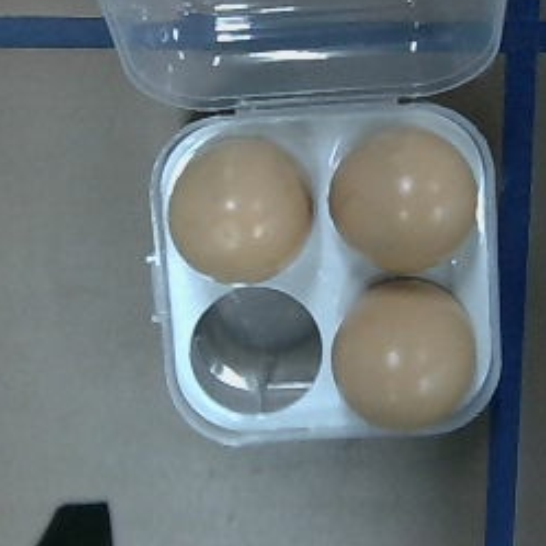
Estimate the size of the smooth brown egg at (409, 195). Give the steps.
True span ≈ 3.9 cm
Opposite edges: (355, 249), (456, 149)
Span in the image = √((456 − 355)² + (249 − 149)²) = 142 px
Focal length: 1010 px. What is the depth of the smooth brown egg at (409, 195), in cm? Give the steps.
Distance = focal length × true span ÷ span in the image = 1010 × 3.9 ÷ 142 = 27.7 cm
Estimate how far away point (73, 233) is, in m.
0.34
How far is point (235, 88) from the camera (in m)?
0.31
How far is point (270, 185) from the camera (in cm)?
27.8
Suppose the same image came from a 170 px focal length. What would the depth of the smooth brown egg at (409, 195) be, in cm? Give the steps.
Distance = focal length × true span ÷ span in the image = 170 × 3.9 ÷ 142 = 4.7 cm
